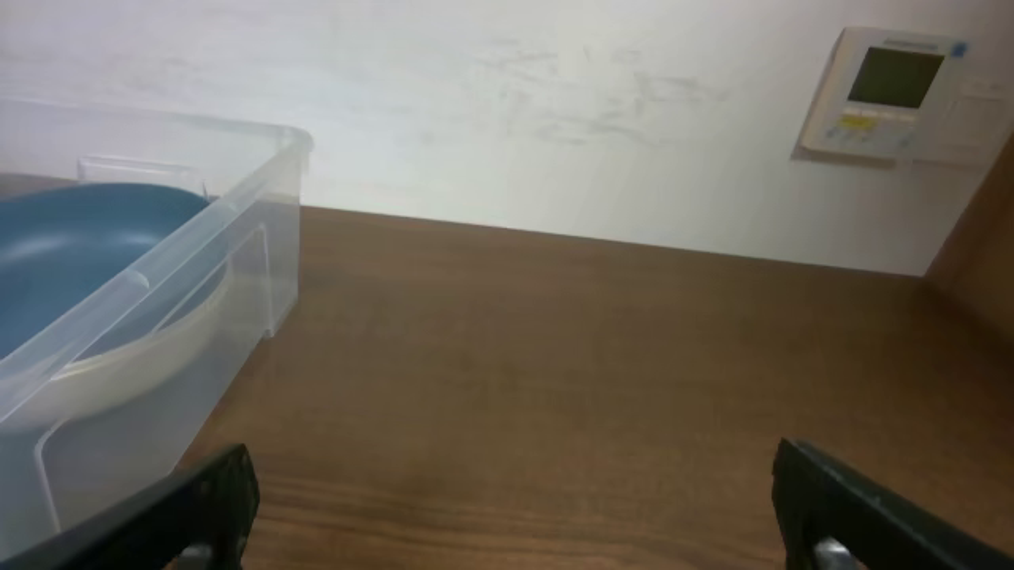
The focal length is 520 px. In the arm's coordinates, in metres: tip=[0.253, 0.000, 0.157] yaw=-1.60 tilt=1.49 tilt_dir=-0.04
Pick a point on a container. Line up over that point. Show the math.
Container: pixel (100, 421)
Spot straight below the gripper: below the picture
Offset right in the picture ≈ -0.154 m
Offset up in the picture ≈ 0.086 m
Picture right, in the arm's axes = (cos(yaw), sin(yaw)) = (cos(-1.60), sin(-1.60)) = (-0.029, -1.000)
Picture up, in the arm's axes = (-sin(yaw), cos(yaw)) = (1.000, -0.029)
Move = offset right * picture right + offset up * picture up = -0.154 * (-0.029, -1.000) + 0.086 * (1.000, -0.029) = (0.090, 0.152) m
Target = tip + move = (0.253, 0.000) + (0.090, 0.152) = (0.343, 0.152) m
Distance to move = sqrt(0.090^2 + 0.152^2) = 0.177 m
Lined up before moving (within 0.02 m)? 0.177 >= 0.02, so no
